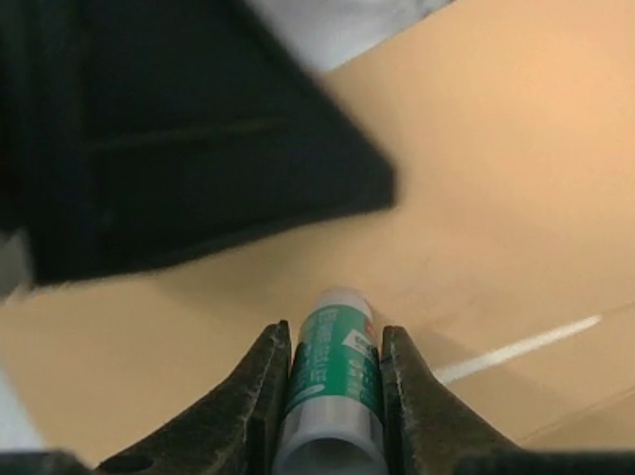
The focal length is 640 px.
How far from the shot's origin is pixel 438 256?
165mm

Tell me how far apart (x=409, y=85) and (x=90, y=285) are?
4.15 inches

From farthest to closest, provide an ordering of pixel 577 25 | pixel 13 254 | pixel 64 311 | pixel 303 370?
pixel 64 311 > pixel 577 25 > pixel 303 370 > pixel 13 254

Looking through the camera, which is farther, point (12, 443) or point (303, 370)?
point (12, 443)

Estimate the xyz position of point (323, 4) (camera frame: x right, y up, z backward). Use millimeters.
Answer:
(2, 61, -168)

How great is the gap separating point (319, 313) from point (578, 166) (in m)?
0.075

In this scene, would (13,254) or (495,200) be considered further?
(495,200)

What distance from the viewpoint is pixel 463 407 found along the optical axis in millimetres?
93

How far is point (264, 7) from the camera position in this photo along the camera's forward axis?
17.1 cm

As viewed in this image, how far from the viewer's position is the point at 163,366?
7.23 inches

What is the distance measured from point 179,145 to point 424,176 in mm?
66

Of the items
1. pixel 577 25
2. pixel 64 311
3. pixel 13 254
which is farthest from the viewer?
pixel 64 311

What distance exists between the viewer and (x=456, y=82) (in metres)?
0.161

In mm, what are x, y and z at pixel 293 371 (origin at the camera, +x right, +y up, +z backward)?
(-5, -27, -128)

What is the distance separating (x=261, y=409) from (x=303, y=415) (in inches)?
0.43

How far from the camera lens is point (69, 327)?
0.620ft

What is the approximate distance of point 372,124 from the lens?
0.546 ft

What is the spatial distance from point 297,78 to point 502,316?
0.262 ft

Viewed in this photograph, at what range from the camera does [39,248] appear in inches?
4.16

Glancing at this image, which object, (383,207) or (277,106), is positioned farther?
(383,207)

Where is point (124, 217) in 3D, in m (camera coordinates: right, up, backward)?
(-0.036, 0.004, -0.122)

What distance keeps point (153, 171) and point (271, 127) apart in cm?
2.7

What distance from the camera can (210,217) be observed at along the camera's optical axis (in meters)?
0.135
